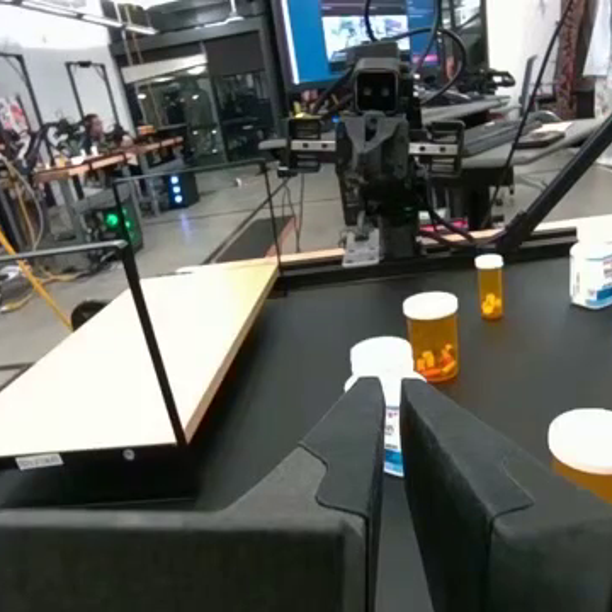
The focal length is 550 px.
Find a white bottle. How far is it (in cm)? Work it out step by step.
Position in the image: (597, 254)
Edge pixels: (598, 220), (598, 308)
Size in the image = 308 − 220 = 88 px
Real size ≈ 8.7 cm
Distance = focal length × real size ÷ size in the image = 550 × 8.7 ÷ 88 = 54.4 cm
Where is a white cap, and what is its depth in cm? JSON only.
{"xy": [597, 441], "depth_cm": 26.3}
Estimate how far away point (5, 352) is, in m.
3.088
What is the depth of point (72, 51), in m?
4.845
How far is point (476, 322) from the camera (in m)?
0.564
